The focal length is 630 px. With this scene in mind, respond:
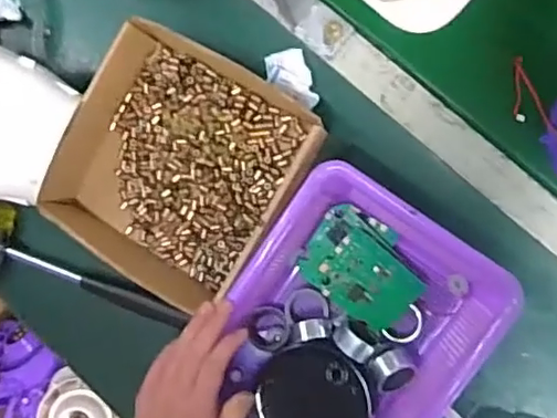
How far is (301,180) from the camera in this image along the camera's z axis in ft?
1.738

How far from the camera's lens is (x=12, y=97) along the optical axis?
51.9 cm

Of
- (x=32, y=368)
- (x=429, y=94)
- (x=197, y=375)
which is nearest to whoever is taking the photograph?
(x=197, y=375)

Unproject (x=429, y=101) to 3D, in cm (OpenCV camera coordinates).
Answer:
(13.8, -9.9, 57.0)

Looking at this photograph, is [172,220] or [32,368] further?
[32,368]

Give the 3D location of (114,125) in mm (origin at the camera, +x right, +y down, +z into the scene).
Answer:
(-162, -83, 616)

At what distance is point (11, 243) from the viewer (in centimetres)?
63.1

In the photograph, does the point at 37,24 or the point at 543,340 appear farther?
the point at 37,24

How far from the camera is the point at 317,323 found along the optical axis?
1.855ft

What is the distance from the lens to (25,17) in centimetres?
63.5

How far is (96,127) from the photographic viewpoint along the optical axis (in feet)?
2.022

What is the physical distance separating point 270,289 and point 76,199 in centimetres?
21.5

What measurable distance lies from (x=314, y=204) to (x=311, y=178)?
35mm

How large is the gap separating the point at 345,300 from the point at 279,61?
231 millimetres

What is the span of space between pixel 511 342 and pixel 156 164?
36.8cm

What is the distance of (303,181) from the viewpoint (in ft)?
1.740

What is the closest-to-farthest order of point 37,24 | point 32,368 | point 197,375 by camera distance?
point 197,375
point 37,24
point 32,368

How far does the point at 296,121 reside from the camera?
1.926 feet

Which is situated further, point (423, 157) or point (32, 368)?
point (32, 368)

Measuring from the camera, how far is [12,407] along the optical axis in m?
1.007

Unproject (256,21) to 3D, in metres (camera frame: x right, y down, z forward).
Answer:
(-0.023, -0.197, 0.652)

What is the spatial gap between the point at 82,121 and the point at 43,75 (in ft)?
0.256

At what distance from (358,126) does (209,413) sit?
0.282 m
